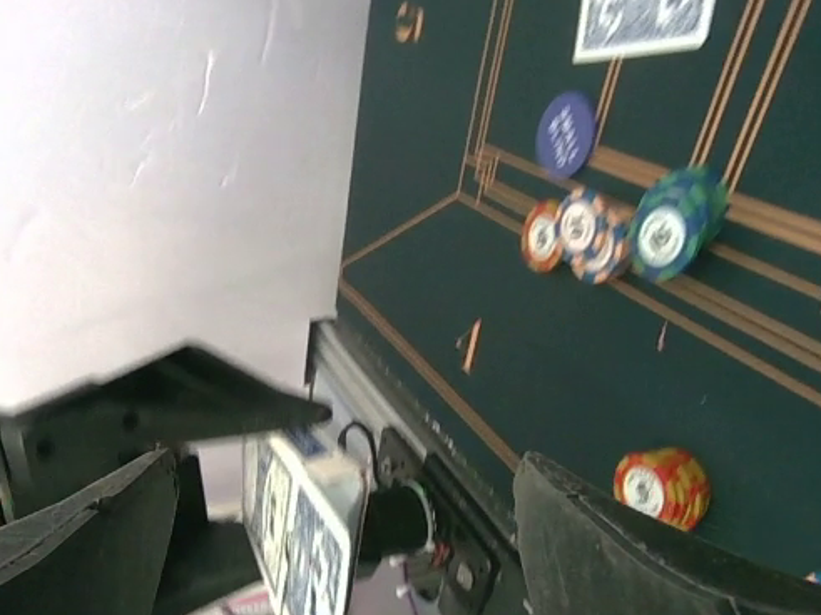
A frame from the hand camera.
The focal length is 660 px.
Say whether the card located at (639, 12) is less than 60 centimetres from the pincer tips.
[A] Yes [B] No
[A]
